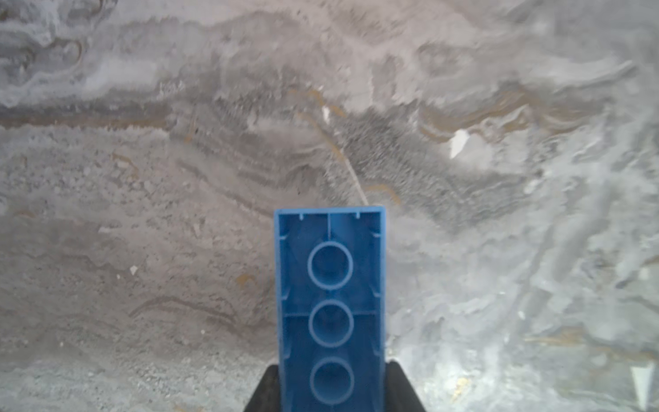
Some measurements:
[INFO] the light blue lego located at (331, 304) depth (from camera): 9.4 centimeters
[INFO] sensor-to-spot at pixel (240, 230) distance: 13.7 centimeters
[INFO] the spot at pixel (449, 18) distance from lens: 13.8 centimeters
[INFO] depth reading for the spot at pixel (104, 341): 13.7 centimeters
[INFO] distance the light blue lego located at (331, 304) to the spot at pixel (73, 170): 13.4 centimeters
